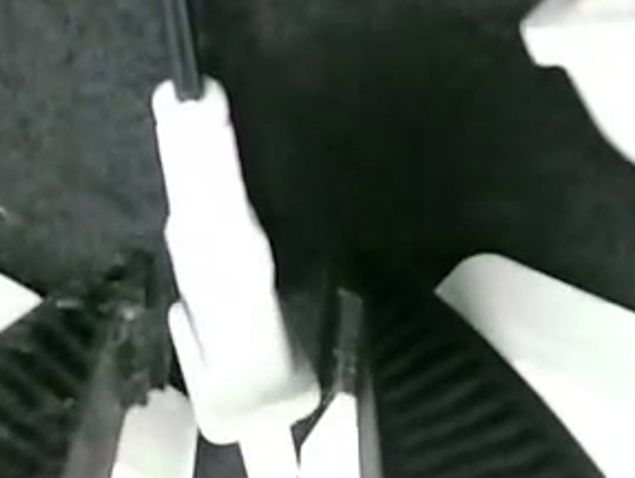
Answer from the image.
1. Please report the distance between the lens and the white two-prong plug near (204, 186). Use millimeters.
106 millimeters
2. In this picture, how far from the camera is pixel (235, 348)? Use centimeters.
11 centimeters
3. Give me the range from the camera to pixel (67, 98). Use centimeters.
11 centimeters
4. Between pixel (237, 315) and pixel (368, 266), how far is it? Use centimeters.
2 centimeters
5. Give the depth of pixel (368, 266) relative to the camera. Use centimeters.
12 centimeters
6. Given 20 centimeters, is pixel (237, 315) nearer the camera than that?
yep
